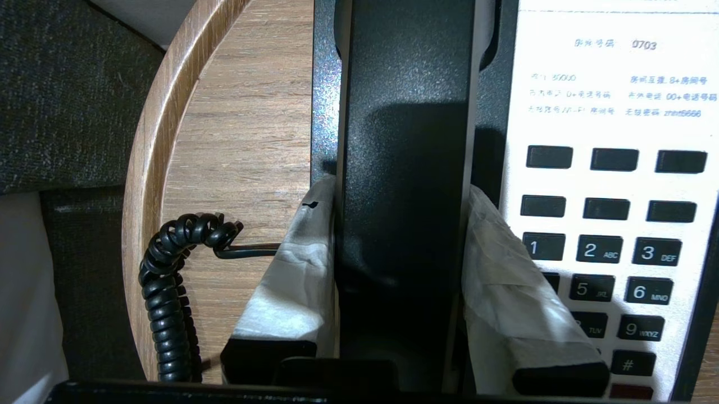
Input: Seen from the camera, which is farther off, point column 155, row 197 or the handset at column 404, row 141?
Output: point column 155, row 197
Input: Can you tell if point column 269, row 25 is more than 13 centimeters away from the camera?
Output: yes
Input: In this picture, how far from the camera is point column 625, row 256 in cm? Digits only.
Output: 13.0
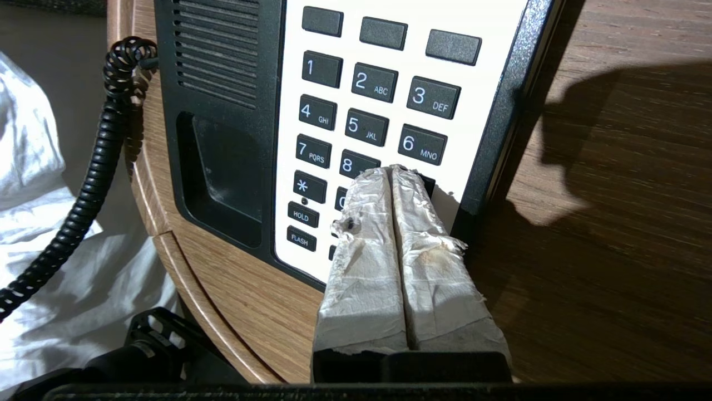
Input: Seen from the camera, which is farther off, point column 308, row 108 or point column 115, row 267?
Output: point column 115, row 267
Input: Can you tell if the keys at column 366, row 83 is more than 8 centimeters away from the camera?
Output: yes
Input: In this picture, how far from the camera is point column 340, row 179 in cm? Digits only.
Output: 13.6
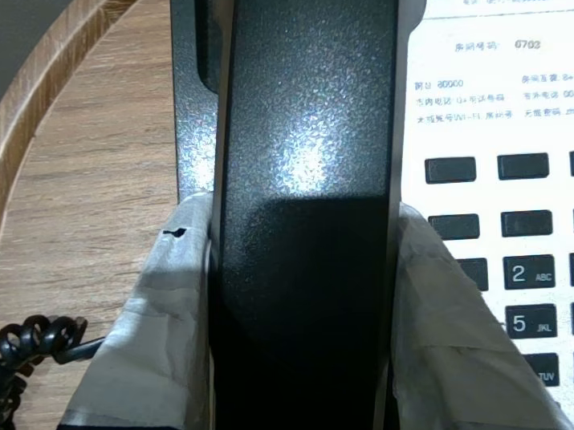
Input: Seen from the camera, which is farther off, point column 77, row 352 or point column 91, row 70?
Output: point column 91, row 70
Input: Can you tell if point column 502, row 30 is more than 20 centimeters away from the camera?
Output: no
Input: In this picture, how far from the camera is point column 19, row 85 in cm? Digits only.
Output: 20.8
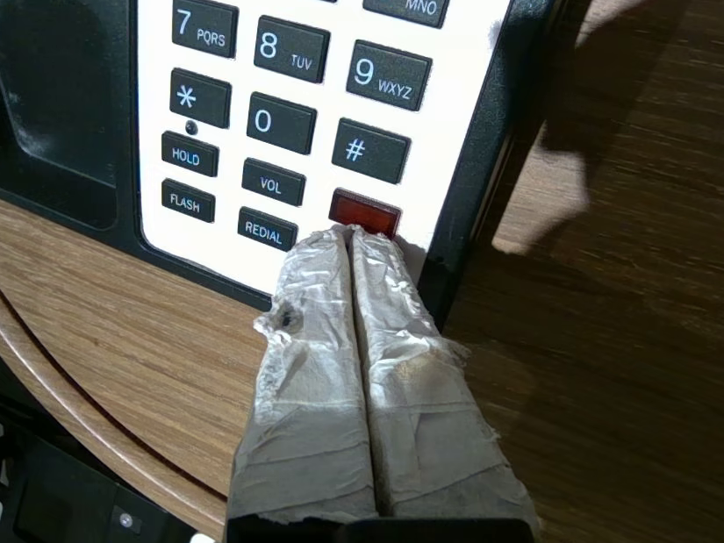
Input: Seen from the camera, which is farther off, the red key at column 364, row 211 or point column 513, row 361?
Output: point column 513, row 361
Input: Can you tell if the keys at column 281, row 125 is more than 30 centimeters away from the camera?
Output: no
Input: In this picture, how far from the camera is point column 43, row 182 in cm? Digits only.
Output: 15.8
